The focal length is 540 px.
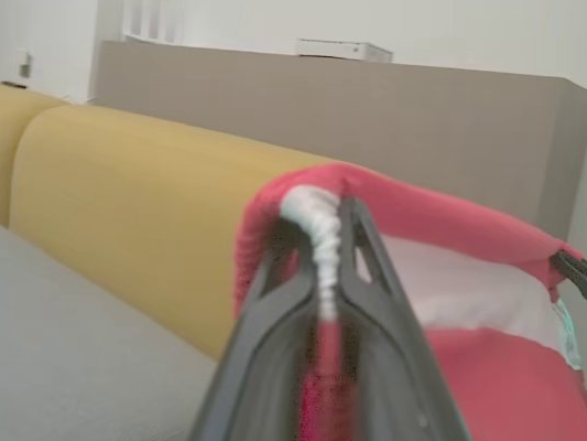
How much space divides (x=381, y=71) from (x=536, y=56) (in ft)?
1.188

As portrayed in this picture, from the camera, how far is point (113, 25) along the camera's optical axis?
1.863 meters

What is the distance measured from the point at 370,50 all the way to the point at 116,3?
1124mm

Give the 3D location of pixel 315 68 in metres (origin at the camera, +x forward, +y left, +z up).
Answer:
(1.204, -0.050, 0.348)

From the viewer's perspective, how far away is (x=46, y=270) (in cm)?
113.5

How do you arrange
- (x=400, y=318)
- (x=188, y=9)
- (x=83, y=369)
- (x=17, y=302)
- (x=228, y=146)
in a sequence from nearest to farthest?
(x=400, y=318), (x=83, y=369), (x=17, y=302), (x=228, y=146), (x=188, y=9)

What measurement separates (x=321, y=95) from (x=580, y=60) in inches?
22.15

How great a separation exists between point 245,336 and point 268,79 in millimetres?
1288

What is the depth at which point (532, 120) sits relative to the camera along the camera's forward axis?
890 millimetres

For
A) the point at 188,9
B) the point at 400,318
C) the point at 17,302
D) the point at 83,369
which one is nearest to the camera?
the point at 400,318

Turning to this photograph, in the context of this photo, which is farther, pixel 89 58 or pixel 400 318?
pixel 89 58

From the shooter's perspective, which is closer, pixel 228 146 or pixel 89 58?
pixel 228 146

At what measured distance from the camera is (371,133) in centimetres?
111.4

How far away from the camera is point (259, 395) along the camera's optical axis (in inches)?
2.63

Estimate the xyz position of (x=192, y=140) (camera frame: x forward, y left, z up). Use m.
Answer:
(1.136, 0.213, 0.170)

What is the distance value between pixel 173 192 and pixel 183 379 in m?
0.386

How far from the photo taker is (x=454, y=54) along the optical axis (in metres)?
1.261

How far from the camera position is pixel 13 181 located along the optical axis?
1.553 meters

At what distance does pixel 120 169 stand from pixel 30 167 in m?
0.445

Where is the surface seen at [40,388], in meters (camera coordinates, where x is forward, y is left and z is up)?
(0.720, 0.324, -0.214)

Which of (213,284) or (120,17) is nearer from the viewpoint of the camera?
(213,284)

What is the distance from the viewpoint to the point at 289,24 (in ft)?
5.269

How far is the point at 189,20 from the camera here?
1.916 meters
